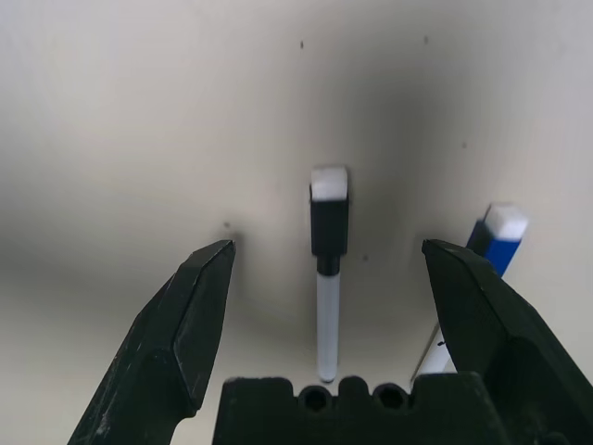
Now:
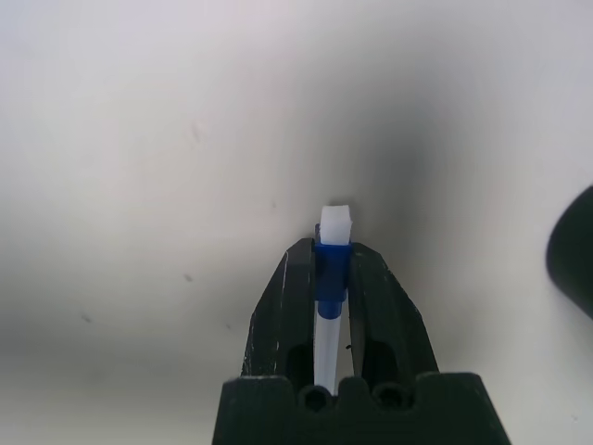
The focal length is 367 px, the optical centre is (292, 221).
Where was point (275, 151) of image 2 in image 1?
[532, 94]
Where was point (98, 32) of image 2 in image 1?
out of view
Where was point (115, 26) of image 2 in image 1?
out of view
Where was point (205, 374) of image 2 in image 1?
[347, 310]
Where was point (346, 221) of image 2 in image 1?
moved
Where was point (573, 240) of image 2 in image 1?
out of view
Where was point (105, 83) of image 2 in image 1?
out of view
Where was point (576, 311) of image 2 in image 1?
out of view
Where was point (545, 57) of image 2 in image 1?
out of view
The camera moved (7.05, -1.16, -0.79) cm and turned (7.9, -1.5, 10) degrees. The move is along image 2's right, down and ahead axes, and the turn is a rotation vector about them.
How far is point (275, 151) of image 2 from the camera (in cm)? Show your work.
Match in image 1: (532, 94)
Lens distortion: small
Without the rotation = (532, 94) rotated by (-7.9, 1.5, -10) degrees = (514, 108)
Shift in x = 514 - 275 = 239 px
Pixels from centre = 514 - 292 = 222 px
Depth = (focal length × move right - pixels from centre × move ahead) / shift = (367 × 7.05 - 222 × (-0.79)) / 239 = (2587.35 - (-175.38)) / 239 = 2762.73 / 239 = 11.6 cm
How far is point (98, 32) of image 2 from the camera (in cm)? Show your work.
Match in image 1: out of view, so can't triangulate
Depth by eye ≈ 9.8 cm
